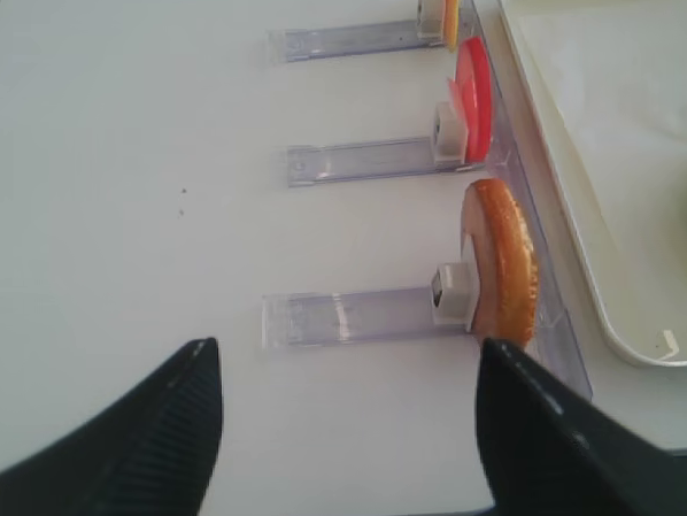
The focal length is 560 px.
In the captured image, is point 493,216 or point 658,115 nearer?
point 493,216

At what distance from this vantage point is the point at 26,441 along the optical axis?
1.093 ft

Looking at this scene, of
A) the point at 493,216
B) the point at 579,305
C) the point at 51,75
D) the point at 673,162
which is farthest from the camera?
the point at 51,75

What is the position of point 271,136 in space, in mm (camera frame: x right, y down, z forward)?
(-56, -96, 439)

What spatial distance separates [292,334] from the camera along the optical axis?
0.35 m

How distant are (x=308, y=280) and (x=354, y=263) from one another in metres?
0.03

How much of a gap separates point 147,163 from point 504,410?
15.32 inches

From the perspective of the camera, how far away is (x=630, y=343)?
0.34m

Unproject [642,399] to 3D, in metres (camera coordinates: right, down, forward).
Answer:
(0.168, 0.079, 0.322)

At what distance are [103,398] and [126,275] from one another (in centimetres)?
8.3

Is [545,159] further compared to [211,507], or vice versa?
[545,159]

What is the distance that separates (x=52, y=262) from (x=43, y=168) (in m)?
0.09

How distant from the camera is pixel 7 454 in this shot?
1.084 ft

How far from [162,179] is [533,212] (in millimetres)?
270

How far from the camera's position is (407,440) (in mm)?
317

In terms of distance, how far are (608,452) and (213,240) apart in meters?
0.34

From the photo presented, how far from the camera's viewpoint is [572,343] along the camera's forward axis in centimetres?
34.0

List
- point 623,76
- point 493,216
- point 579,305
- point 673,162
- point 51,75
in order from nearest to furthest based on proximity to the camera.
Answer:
point 493,216 < point 579,305 < point 673,162 < point 623,76 < point 51,75

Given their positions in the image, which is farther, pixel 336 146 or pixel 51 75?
pixel 51 75

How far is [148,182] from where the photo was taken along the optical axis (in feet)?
1.39

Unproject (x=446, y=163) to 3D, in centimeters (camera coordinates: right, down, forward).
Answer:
(7.5, -6.9, 40.9)

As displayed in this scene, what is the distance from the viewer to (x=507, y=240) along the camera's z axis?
0.27 m

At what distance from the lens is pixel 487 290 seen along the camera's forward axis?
0.28 m
